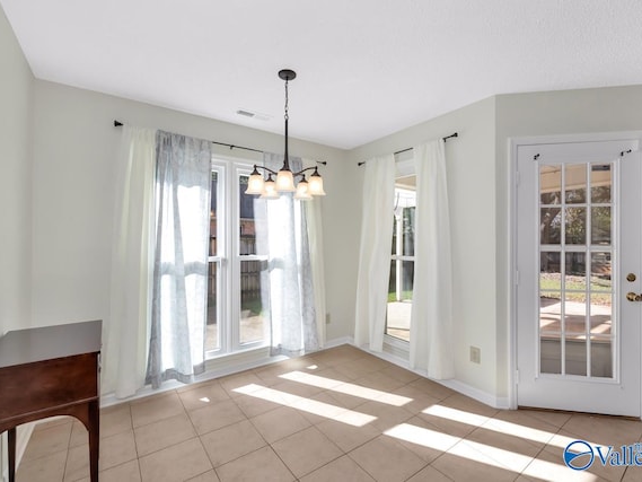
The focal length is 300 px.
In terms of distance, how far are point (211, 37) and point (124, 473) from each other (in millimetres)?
2690

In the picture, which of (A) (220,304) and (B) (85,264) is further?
(A) (220,304)

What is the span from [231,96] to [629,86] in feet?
10.4

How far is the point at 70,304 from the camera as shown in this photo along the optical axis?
7.74 feet

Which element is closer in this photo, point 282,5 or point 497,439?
point 282,5

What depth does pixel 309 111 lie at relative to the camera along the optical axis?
288 centimetres

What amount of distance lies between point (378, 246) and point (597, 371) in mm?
2137

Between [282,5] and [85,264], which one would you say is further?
[85,264]

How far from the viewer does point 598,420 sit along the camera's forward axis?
2340 mm

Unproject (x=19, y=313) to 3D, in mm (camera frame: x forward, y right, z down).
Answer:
(1975, -1984, 474)

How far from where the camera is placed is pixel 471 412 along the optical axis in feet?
8.12

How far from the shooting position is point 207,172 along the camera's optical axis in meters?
2.90

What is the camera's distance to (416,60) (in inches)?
81.2

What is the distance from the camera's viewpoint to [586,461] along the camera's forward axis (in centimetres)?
191

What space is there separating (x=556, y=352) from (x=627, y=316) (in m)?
0.57

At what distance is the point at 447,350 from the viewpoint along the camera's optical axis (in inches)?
113

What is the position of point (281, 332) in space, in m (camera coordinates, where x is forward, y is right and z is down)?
(3.39, -0.45, 1.03)

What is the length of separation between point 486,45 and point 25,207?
3.26 metres

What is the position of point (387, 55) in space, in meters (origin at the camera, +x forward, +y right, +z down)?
(2.01, 0.44, -1.24)

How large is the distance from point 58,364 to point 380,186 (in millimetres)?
3119

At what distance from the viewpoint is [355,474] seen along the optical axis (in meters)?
1.81

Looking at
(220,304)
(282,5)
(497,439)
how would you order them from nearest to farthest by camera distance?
(282,5) → (497,439) → (220,304)

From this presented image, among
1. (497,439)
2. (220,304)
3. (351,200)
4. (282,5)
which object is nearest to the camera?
(282,5)
